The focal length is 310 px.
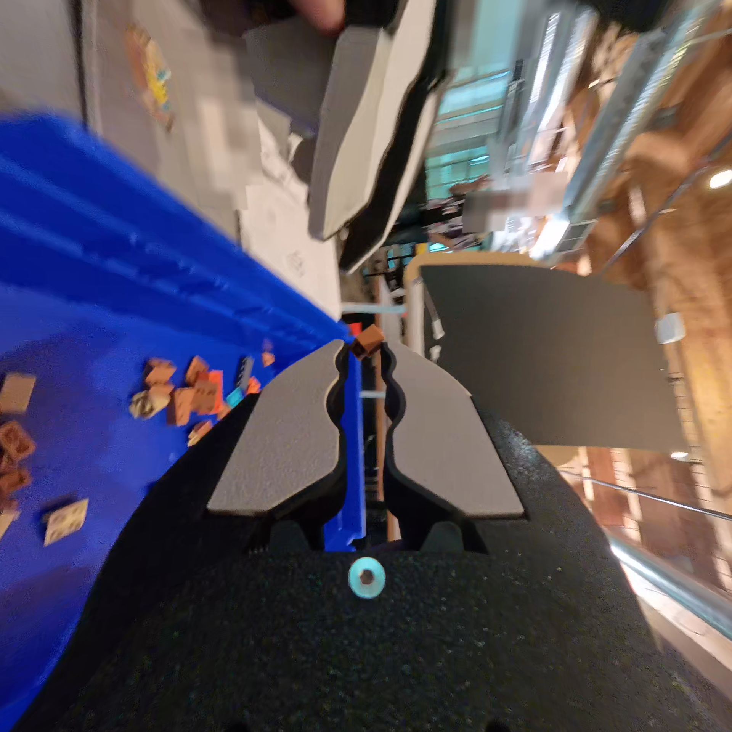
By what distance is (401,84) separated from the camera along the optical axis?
10.1cm

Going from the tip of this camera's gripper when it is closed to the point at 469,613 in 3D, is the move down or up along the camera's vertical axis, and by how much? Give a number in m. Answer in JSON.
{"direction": "down", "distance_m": 0.047}

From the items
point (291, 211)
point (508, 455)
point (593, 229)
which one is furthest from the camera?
point (593, 229)

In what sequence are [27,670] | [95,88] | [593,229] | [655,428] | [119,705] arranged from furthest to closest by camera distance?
[593,229] → [655,428] → [95,88] → [27,670] → [119,705]

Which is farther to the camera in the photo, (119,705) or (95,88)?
(95,88)

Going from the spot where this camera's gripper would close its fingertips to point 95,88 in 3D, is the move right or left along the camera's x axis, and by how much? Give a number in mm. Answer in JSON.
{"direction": "left", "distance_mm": 162}

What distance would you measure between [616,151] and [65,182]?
4.21 m

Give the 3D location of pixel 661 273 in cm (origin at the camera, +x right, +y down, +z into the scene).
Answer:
(281.4, -88.5, 292.6)

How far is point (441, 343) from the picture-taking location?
17.96 inches

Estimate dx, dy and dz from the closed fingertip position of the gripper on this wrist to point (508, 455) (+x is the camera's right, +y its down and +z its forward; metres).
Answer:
(0.036, 0.032, -0.068)

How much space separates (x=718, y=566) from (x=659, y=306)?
261.9 centimetres

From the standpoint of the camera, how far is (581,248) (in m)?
4.61

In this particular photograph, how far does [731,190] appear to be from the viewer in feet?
8.43

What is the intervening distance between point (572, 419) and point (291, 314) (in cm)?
40.8

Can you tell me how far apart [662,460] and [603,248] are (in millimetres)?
2762

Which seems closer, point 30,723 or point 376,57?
point 30,723

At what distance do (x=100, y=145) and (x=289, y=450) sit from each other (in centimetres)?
10.3

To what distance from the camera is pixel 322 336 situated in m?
0.31

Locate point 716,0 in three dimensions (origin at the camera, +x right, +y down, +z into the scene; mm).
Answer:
(2118, -2205, 1855)

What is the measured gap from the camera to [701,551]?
305.2cm

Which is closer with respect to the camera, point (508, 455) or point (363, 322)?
point (508, 455)

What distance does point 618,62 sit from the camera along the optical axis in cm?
335.8

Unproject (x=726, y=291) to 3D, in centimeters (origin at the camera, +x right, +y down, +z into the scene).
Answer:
(314.8, -65.1, 268.2)

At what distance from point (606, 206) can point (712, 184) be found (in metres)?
1.92

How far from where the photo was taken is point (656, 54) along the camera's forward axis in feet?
7.14

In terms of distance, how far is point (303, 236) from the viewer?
403 millimetres

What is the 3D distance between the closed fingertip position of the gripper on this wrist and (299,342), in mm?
191
